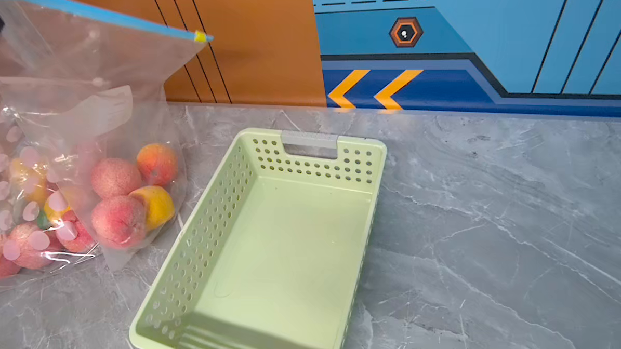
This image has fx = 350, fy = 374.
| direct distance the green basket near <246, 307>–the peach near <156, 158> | 0.250 metres |
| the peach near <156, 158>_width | 0.061 metres |
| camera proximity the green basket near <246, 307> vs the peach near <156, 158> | the green basket |
